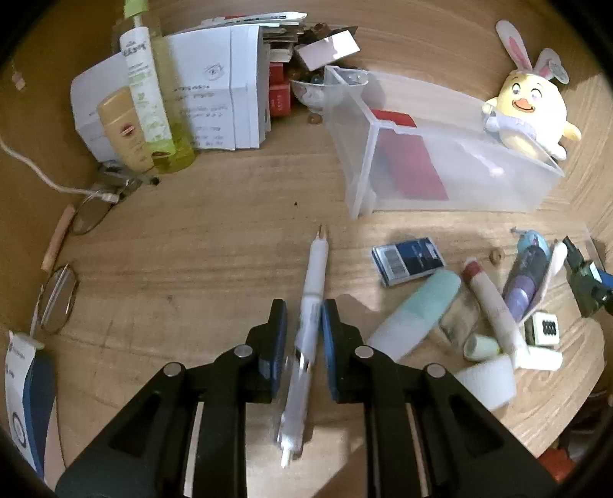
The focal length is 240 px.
Along the camera's viewing axis, the white pen @ (x=316, y=264) is 138 mm out.
Measured from the camera, the closer of the spot at pixel (x=369, y=274) and the spot at pixel (x=461, y=209) is the spot at pixel (x=369, y=274).
Between the spot at pixel (x=369, y=171) and the spot at pixel (x=241, y=211), the nearer to the camera turns out to be the spot at pixel (x=369, y=171).
In the real scene, the spot at pixel (x=461, y=209) and the white pen @ (x=316, y=264) are separated by 150 mm, point to point.
